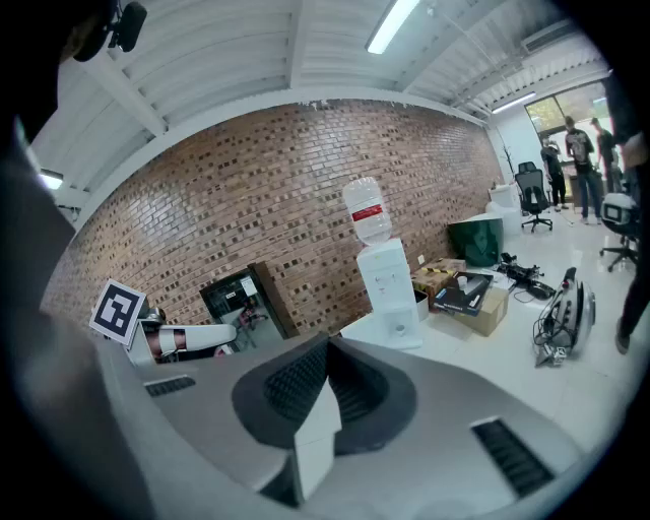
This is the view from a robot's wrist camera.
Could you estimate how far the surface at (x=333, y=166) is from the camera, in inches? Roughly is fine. 50 inches
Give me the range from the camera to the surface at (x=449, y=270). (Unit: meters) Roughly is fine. 1.26 meters
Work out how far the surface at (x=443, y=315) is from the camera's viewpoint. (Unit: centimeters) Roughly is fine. 115 centimeters
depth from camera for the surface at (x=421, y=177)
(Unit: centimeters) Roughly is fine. 154 centimeters
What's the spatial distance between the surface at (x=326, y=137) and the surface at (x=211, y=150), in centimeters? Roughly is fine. 105 centimeters
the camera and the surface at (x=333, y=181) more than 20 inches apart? yes
